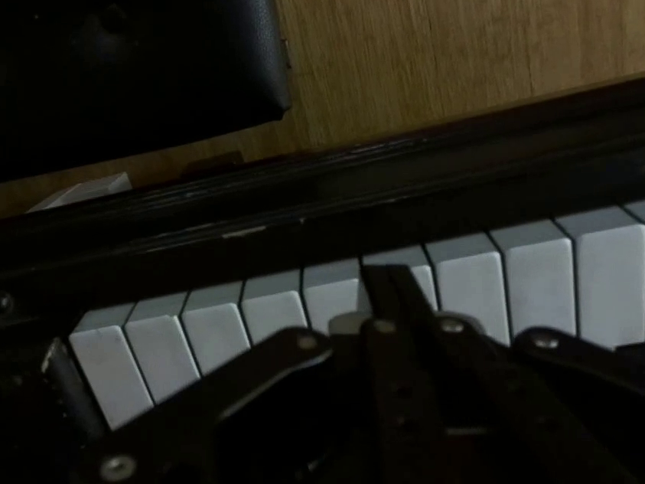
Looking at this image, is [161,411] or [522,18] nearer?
[161,411]

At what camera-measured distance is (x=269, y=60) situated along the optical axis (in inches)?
17.34

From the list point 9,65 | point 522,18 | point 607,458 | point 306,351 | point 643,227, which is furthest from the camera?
point 522,18

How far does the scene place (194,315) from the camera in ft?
0.670

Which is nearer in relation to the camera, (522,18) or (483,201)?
(483,201)

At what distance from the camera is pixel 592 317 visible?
208mm

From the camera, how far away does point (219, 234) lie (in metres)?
0.211

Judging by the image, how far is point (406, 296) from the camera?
14.8 centimetres

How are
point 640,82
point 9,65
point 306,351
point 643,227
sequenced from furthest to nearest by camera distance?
point 9,65 > point 640,82 > point 643,227 > point 306,351

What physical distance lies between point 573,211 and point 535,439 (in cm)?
14.2

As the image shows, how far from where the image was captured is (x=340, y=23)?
86.9 centimetres

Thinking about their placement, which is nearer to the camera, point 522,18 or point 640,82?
point 640,82

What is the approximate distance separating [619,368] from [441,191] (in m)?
0.102

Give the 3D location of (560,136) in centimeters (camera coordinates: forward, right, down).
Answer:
(21.9, 8.9, -4.0)

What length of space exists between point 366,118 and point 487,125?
69.5 centimetres

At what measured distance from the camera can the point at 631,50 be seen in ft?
2.916

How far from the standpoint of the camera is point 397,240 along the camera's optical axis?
0.697ft

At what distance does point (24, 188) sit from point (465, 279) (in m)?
0.945

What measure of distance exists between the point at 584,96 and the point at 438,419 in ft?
0.660

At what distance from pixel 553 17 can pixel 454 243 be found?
79.9cm

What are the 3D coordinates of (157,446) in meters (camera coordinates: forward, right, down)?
(0.088, -0.026, 0.033)

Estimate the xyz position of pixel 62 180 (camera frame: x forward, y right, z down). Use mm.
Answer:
(942, -451, -107)

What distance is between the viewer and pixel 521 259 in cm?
19.8
